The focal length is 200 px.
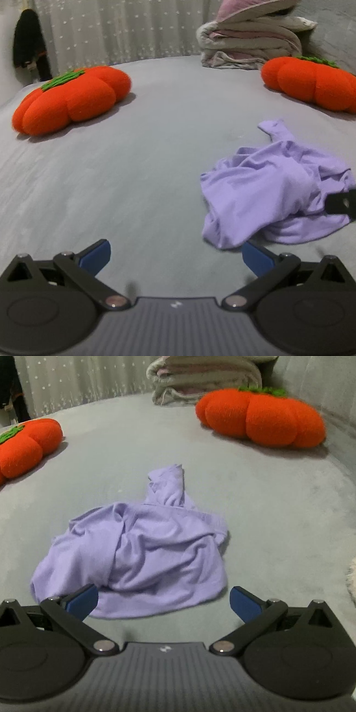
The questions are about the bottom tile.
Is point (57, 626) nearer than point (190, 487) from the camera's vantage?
Yes

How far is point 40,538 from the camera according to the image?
261 mm

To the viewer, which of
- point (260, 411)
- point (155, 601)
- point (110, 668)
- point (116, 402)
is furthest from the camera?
point (116, 402)

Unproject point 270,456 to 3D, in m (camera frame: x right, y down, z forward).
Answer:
(0.210, -0.172, 0.398)

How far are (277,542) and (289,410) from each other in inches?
13.18

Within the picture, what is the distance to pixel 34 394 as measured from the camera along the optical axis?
156.7 cm

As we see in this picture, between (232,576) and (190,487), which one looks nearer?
(232,576)

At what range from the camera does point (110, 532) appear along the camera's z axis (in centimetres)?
20.0

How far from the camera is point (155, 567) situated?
0.189 meters

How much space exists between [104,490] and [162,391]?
69.9 centimetres

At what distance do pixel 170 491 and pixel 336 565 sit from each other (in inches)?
10.29

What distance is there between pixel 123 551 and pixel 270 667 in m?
0.163

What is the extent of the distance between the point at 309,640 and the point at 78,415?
117.7cm

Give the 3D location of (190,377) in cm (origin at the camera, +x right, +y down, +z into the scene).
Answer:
(6.7, -67.3, 68.3)

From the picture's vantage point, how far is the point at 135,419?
641mm

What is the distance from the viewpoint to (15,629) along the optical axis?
48mm

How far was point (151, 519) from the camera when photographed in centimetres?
21.1

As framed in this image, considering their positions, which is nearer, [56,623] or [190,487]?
[56,623]

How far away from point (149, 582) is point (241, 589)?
0.098m

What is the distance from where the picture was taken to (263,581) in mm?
208

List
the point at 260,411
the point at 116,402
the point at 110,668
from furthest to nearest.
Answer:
the point at 116,402 → the point at 260,411 → the point at 110,668

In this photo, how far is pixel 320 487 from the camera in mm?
323

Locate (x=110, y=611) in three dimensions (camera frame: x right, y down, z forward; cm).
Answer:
(-6.6, 7.7, 18.4)
